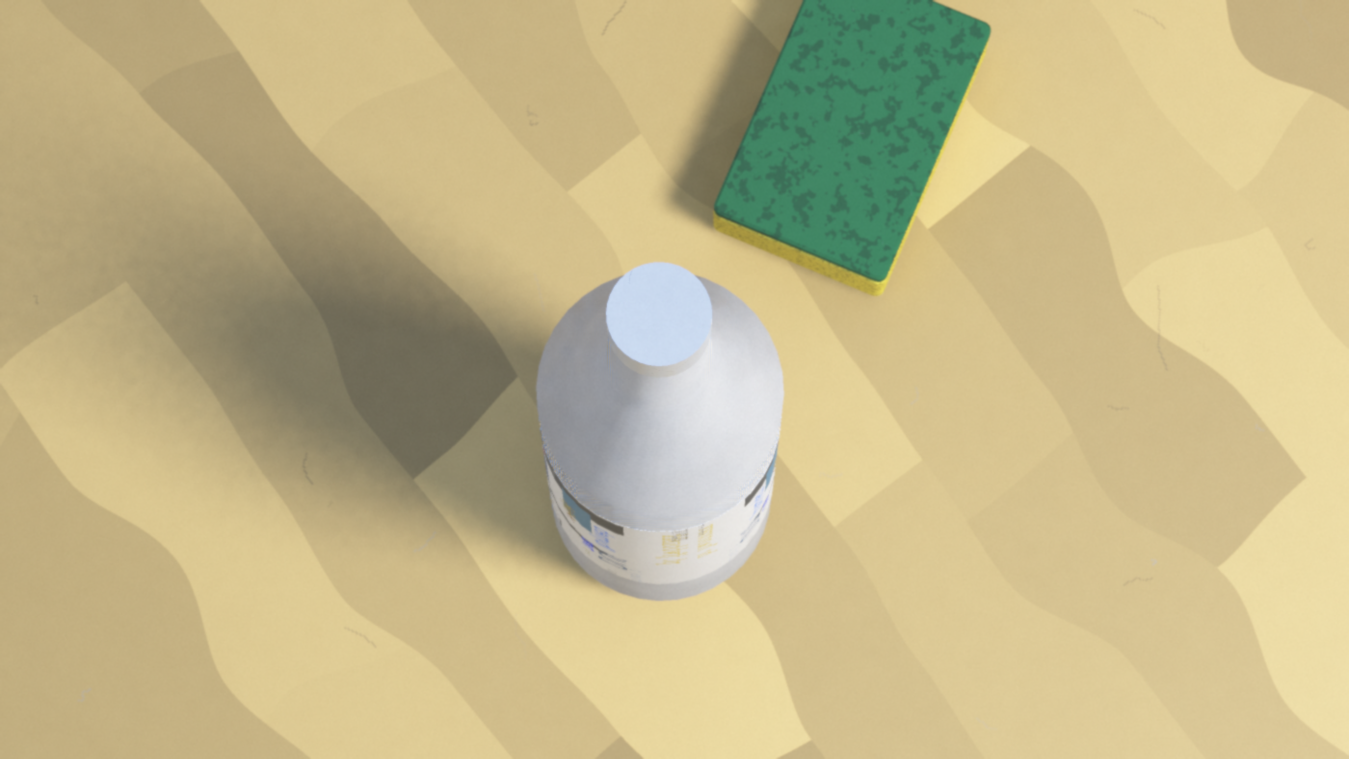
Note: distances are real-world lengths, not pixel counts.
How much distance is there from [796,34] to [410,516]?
0.21 metres

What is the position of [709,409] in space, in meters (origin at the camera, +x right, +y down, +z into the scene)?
(0.010, 0.009, 1.406)

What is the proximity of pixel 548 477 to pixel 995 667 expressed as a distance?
18.5cm

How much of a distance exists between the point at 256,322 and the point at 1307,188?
0.37 meters

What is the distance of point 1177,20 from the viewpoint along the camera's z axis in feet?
5.46

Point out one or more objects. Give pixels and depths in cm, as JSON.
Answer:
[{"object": "bottle", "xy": [660, 431], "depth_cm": 140.5}]

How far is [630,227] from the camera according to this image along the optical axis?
1649mm

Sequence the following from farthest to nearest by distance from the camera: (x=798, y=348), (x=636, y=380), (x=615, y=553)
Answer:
(x=798, y=348) → (x=615, y=553) → (x=636, y=380)

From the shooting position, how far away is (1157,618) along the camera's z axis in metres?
1.62

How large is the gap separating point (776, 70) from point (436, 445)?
17.5cm

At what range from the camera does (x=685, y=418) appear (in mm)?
1402

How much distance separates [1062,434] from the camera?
1.64 metres

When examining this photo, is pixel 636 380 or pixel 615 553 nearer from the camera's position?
pixel 636 380

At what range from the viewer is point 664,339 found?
133.5 centimetres

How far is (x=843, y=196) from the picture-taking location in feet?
5.32

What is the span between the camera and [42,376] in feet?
5.38

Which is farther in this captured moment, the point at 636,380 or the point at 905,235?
the point at 905,235

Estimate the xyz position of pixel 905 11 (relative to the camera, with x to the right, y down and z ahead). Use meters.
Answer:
(0.080, -0.127, 1.633)
